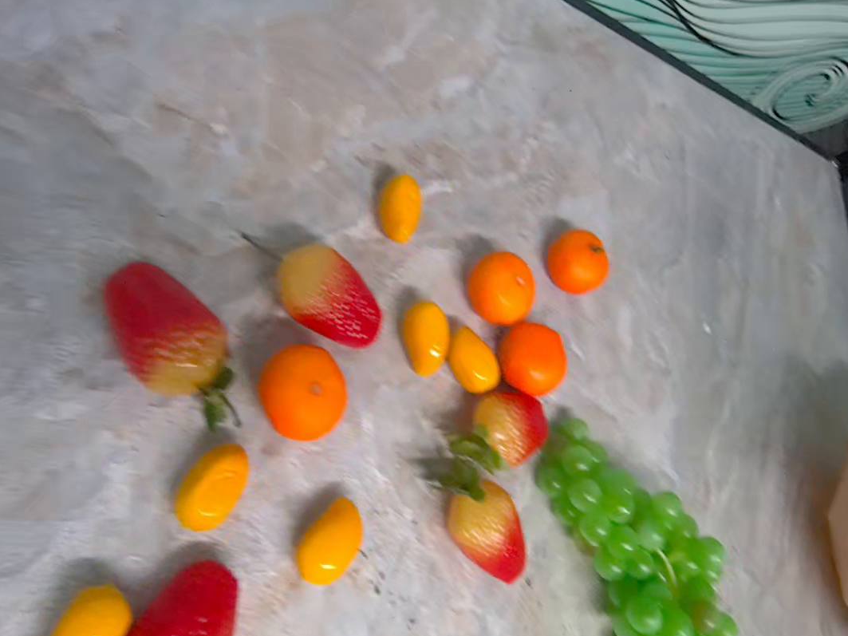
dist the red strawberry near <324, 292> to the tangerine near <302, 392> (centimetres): 4.8
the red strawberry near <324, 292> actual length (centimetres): 5.9
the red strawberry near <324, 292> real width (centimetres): 3.7
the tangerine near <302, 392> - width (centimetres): 3.8
